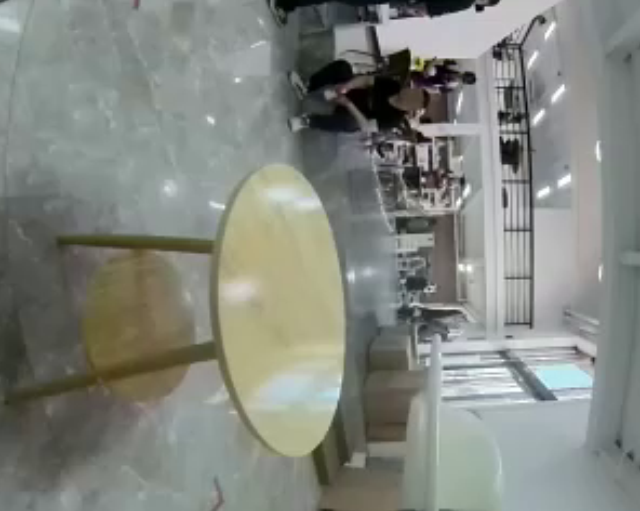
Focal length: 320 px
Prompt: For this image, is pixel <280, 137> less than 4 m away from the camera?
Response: Yes

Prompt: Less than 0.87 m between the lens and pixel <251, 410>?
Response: Yes

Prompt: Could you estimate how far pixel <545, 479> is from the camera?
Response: Roughly 1.9 m

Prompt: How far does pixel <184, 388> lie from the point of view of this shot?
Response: Roughly 1.2 m

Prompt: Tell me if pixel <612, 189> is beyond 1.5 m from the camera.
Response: Yes

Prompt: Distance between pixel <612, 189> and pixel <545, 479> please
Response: Roughly 2.6 m

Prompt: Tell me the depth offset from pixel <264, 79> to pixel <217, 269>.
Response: Roughly -1.8 m

